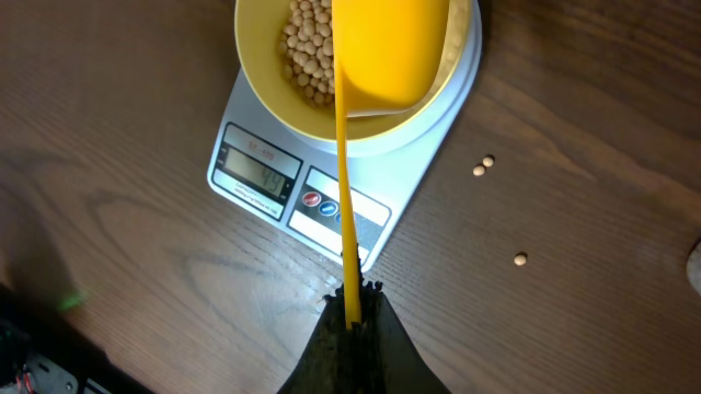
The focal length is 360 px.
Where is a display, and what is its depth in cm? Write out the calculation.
Location: (242, 164)
Endpoints: (227, 157), (282, 187)
Apparent span = √((282 − 227)² + (187 − 157)²) = 63 px
Physical span ≈ 5.1 cm
Distance from the camera = focal length × physical span / apparent span = 360 × 5.1 / 63 = 29.1 cm
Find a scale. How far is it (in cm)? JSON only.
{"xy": [274, 169], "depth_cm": 26.8}
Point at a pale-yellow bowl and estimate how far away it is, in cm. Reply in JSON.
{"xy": [266, 69], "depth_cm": 20.2}
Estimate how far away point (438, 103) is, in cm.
21.4
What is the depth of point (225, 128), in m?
0.271
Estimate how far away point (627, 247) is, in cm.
23.5
